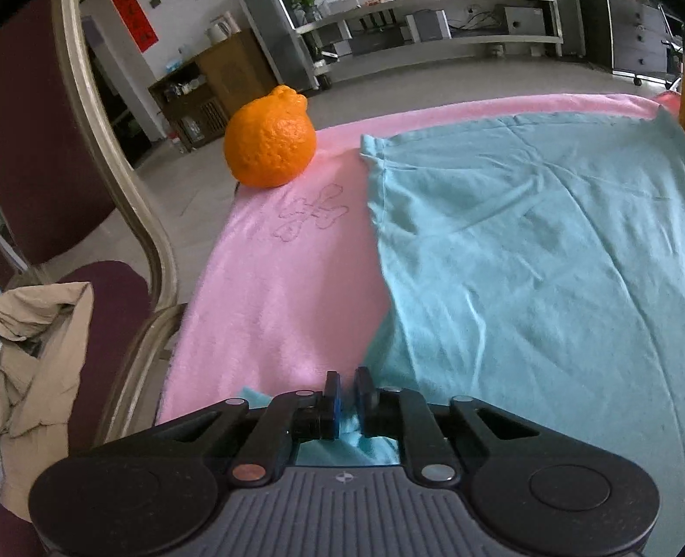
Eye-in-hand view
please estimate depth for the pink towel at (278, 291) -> Judging by eye, the pink towel at (278, 291) is 226 mm from the camera.
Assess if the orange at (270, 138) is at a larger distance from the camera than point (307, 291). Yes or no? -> Yes.
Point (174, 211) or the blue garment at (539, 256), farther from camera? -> For point (174, 211) versus the blue garment at (539, 256), the deeper object is point (174, 211).
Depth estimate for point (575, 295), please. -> In this image, the depth of point (575, 295) is roughly 148 mm.
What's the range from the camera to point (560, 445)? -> The scene depth at point (560, 445) is 58 mm.
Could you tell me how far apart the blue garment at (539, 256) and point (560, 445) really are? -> A string stretched from the blue garment at (539, 256) to point (560, 445) would measure 144 mm.
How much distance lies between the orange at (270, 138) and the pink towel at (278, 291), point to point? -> The 3D distance between the orange at (270, 138) and the pink towel at (278, 291) comes to 156 mm.
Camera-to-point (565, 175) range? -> The distance between the camera and point (565, 175) comes out to 211 mm.
